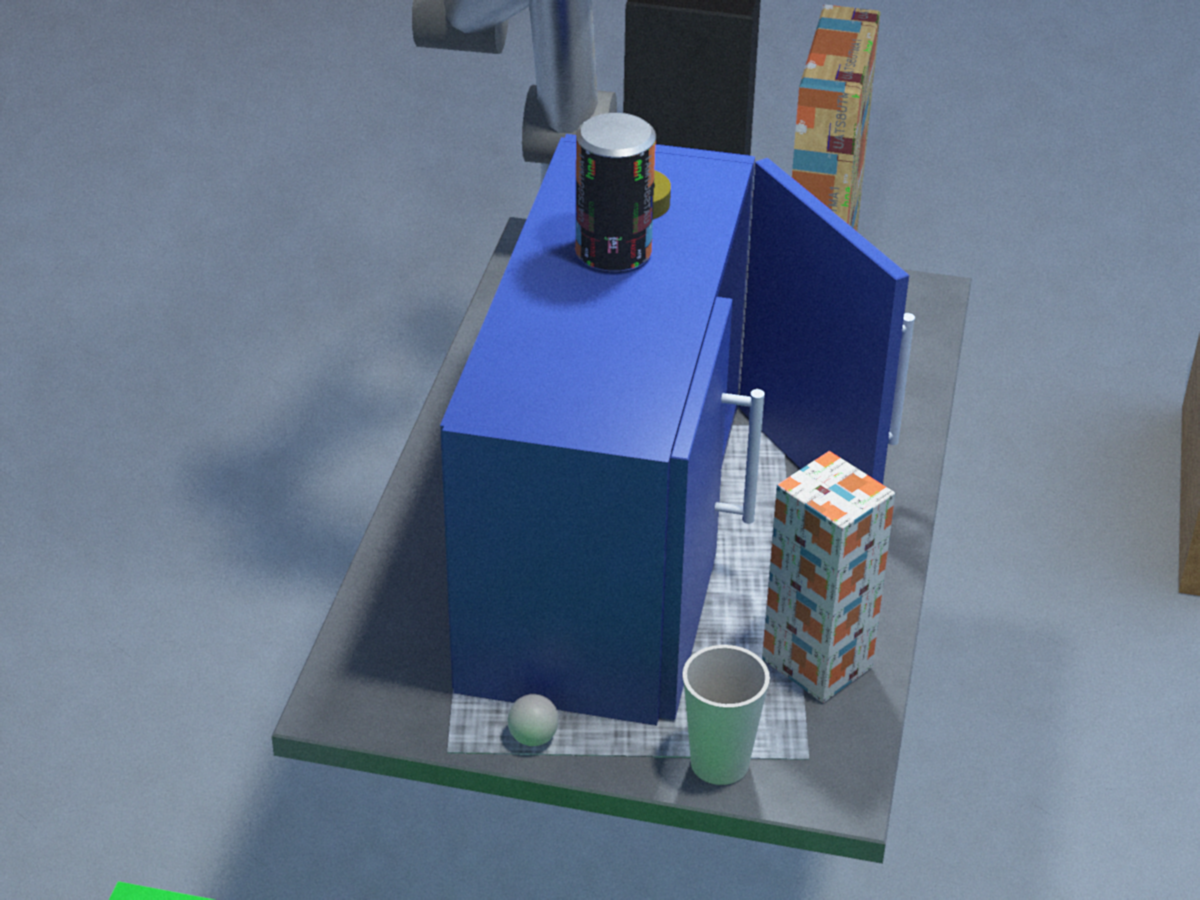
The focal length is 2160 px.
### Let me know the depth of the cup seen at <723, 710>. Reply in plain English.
Around 1.71m.

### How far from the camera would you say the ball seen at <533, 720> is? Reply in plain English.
1.78m from the camera.

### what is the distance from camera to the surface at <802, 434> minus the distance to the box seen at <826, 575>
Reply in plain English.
It's 0.30m deeper.

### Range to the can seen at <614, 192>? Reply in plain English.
1.78m.

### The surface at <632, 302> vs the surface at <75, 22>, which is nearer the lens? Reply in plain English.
Going with the surface at <632, 302>.

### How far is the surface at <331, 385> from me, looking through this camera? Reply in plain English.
It's roughly 3.52m from the lens.

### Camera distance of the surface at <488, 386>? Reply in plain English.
Roughly 1.71m.

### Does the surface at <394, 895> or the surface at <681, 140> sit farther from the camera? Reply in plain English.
That's the surface at <681, 140>.

